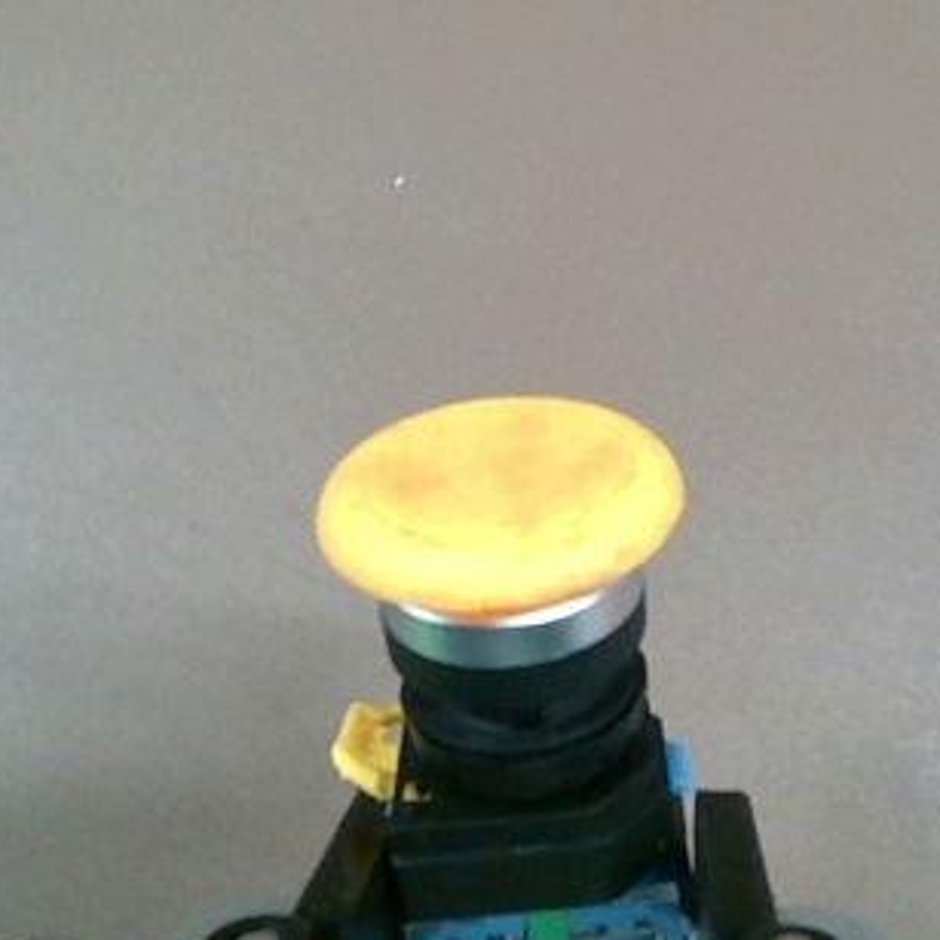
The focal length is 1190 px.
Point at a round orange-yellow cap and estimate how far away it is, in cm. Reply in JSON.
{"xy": [512, 503], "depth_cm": 12.1}
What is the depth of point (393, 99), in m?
0.33
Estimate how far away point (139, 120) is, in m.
0.33
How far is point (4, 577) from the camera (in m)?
0.29
